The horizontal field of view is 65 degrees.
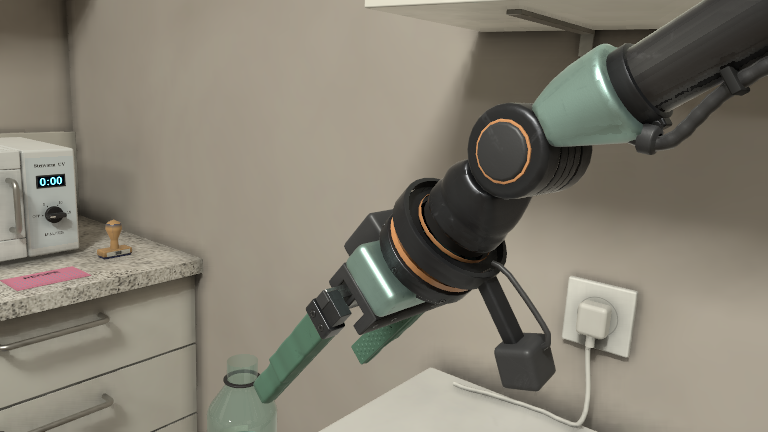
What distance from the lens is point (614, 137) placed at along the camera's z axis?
0.827 feet

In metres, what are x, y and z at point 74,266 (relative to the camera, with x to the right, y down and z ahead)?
(-0.604, 0.098, 1.178)

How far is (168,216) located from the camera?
133.1 cm

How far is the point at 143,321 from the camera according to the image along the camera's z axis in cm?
121.4

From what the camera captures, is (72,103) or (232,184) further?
(72,103)

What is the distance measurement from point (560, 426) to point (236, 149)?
0.750 meters

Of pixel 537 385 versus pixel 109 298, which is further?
pixel 109 298

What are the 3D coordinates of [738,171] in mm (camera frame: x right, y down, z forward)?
(373, -47, 635)

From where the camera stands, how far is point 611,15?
574 millimetres

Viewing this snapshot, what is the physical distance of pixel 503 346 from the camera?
0.322 metres

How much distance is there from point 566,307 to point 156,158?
0.956m

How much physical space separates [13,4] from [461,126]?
118.2 centimetres

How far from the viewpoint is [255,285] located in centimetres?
117.1

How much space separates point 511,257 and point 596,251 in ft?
0.382

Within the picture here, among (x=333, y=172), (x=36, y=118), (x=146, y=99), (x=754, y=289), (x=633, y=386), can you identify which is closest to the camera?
(x=754, y=289)

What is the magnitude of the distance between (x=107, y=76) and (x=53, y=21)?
229 mm

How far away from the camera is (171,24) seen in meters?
1.229

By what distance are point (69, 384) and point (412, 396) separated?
2.281 feet

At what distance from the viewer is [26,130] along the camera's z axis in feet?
4.830

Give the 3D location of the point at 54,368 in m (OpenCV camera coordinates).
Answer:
(-0.594, 0.275, 1.089)

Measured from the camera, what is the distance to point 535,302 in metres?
0.802

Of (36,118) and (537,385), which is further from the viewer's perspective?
(36,118)

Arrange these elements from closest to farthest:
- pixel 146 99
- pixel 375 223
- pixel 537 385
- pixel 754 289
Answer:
1. pixel 537 385
2. pixel 375 223
3. pixel 754 289
4. pixel 146 99
